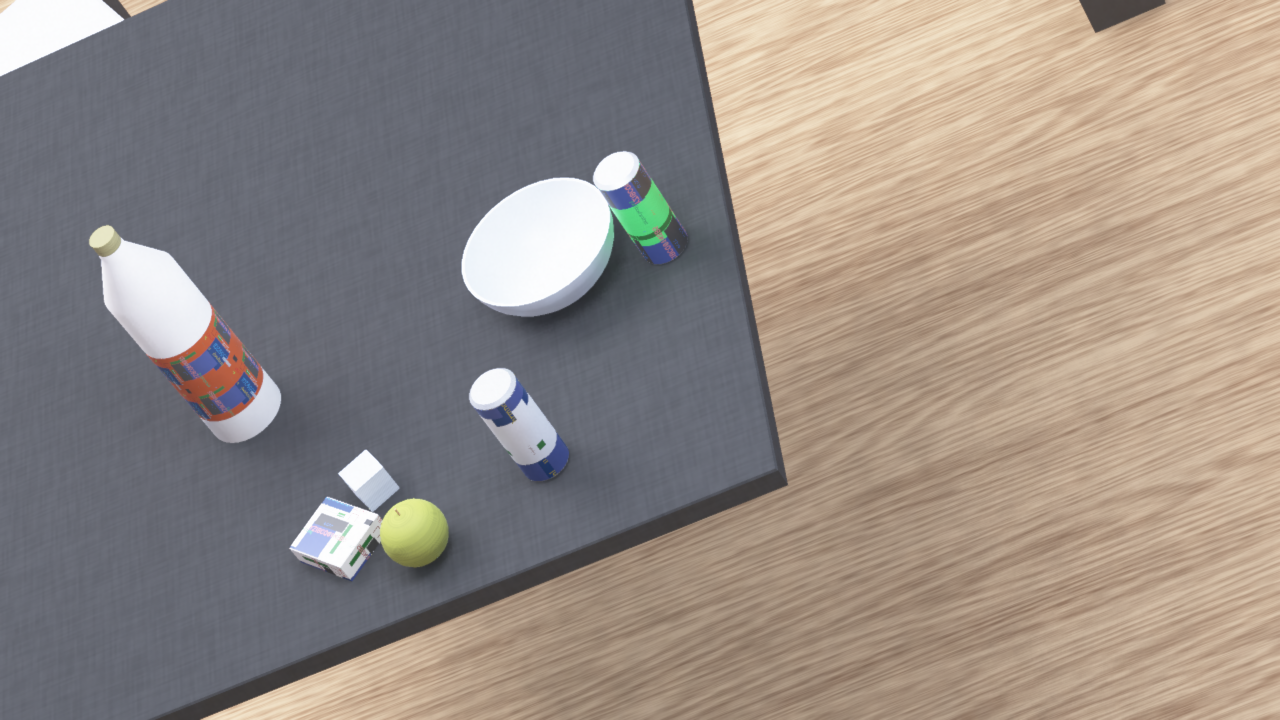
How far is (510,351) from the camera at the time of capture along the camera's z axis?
3.898m

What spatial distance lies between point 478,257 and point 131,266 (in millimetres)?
384

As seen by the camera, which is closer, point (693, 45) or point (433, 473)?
point (433, 473)

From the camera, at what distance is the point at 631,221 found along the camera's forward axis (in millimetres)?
3825

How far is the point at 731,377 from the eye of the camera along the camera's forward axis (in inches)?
146.80

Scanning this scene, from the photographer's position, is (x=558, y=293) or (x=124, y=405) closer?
(x=558, y=293)

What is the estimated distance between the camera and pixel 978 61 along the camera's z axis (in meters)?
5.067

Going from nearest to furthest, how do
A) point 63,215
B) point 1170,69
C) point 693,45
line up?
point 693,45
point 63,215
point 1170,69

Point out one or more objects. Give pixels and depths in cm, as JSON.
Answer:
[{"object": "bottle", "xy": [185, 338], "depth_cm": 387.7}, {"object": "box", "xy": [338, 539], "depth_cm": 379.0}]

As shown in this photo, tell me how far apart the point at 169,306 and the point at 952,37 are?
1.637 metres

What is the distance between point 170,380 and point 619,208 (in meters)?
0.538

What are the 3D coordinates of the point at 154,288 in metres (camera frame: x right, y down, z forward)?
(-0.516, -0.076, 3.832)

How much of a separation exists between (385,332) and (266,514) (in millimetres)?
253

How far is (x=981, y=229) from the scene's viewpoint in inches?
191.32

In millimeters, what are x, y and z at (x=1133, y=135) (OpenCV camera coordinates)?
(664, -302, 4846)

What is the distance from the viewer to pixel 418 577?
3.744 m

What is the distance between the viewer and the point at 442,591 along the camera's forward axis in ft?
12.194

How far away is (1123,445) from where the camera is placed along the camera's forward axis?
4518mm
